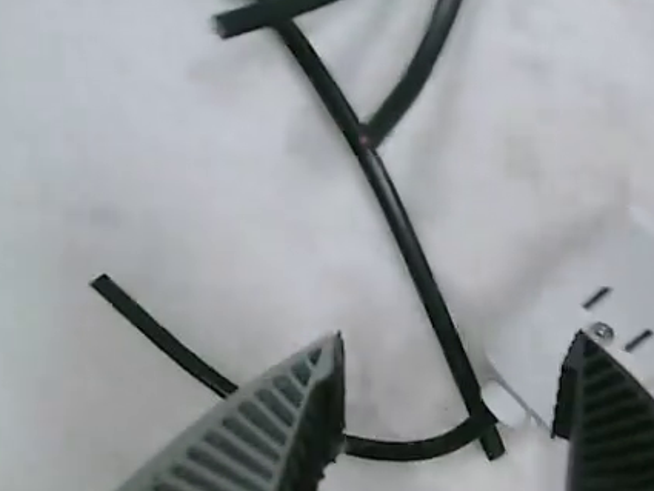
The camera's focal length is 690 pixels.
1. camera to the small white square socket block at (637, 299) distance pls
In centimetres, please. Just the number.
15.7
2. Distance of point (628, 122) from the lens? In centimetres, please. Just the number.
15.1
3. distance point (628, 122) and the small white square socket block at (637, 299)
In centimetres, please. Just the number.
4.1
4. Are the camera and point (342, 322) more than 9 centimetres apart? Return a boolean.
True
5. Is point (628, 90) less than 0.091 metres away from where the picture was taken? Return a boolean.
False
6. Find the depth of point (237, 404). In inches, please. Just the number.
4.3
